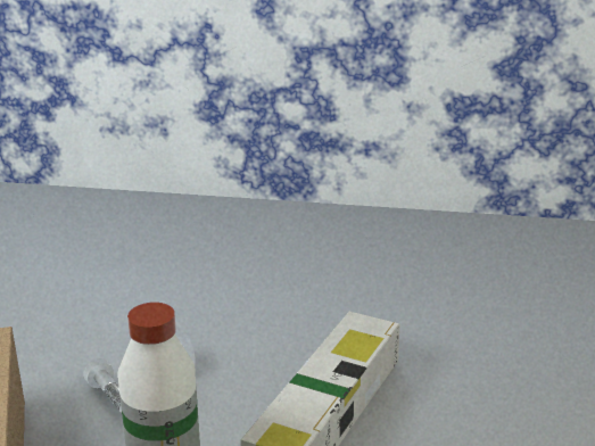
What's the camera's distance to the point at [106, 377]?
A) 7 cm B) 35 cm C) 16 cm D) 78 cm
D

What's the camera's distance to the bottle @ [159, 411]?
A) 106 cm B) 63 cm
B

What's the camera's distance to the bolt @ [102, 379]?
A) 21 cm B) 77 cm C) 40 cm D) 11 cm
B

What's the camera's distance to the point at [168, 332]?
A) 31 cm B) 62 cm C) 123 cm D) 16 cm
B

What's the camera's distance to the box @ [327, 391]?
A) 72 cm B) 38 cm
A

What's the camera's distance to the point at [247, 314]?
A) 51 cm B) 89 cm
B

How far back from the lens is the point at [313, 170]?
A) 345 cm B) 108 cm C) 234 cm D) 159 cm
B

